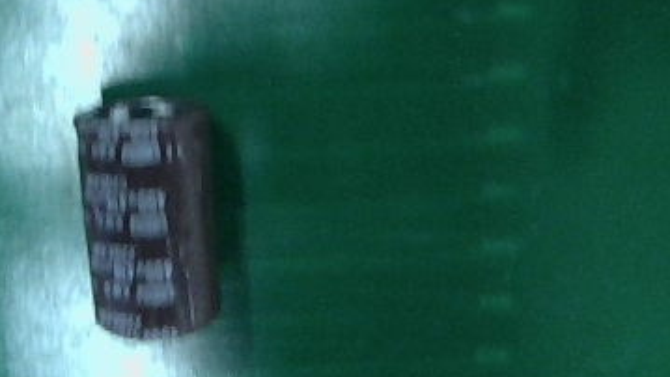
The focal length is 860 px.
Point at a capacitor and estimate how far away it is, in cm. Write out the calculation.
Position in the image: (146, 144)
Endpoints: (140, 98), (162, 337)
Size in pixels = sqrt((162 - 140)^2 + (337 - 98)^2) = 240 px
Actual size: about 5.9 cm
Depth = focal length * actual size / size in pixels = 860 * 5.9 / 240 = 21.1 cm
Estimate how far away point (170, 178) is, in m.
0.203
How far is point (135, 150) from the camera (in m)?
0.201
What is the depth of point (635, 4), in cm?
20.0
